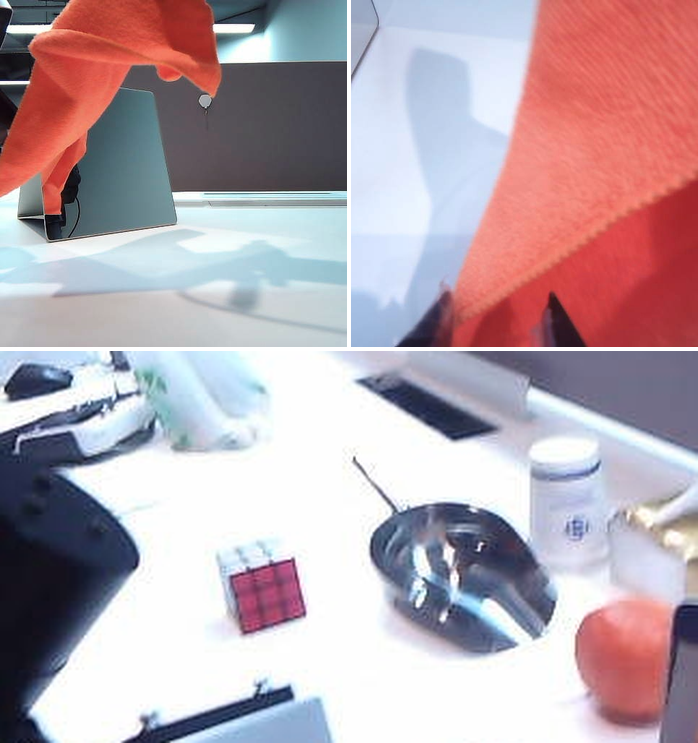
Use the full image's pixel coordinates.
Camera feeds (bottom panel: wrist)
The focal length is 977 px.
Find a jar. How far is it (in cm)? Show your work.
Location: (565, 496)
Endpoints: (568, 437), (571, 571)
Size in pixels = √((571 - 568)² + (571 - 437)²) = 134 px
Actual size ≈ 10.7 cm
Depth = focal length · actual size / size in pixels = 977 · 10.7 / 134 = 78.0 cm
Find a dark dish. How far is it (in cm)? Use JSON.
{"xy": [459, 573], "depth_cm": 76.3}
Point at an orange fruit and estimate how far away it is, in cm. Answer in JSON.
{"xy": [621, 656], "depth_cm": 57.7}
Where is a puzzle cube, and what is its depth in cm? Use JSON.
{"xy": [262, 587], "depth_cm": 77.8}
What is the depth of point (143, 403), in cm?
129.9
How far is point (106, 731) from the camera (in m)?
0.699
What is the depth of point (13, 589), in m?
0.282
